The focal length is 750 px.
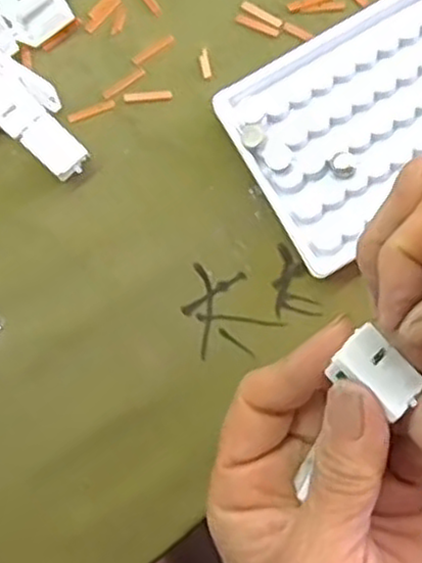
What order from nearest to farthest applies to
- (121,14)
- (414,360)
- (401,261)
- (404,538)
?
(401,261) → (414,360) → (404,538) → (121,14)

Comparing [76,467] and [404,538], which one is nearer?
[404,538]

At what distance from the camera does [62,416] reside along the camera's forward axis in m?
0.332

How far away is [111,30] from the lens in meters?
0.356

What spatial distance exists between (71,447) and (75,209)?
10.2 centimetres

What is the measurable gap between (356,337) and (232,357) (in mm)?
103

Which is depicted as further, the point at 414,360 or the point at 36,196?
the point at 36,196

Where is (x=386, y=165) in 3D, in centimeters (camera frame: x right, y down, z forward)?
(7.6, -5.0, 31.4)

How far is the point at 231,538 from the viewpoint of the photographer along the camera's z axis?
0.249m

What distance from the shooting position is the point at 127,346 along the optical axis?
1.090ft

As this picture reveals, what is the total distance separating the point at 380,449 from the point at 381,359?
0.026 metres

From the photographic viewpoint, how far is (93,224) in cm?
34.2

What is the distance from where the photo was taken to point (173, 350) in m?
0.328

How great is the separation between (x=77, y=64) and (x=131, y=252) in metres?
0.094

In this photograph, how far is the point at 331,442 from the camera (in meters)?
0.227

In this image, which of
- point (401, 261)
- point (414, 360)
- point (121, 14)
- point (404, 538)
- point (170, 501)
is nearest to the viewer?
point (401, 261)

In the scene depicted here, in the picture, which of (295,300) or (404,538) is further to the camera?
(295,300)

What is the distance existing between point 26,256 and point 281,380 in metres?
0.152

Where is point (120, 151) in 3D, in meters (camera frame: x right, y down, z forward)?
(-0.040, -0.059, 0.344)

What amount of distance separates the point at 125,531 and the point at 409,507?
121mm

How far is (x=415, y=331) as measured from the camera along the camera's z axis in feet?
0.698

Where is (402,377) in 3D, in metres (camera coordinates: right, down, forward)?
(0.059, 0.030, 0.227)

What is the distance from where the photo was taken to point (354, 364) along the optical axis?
22.2 centimetres
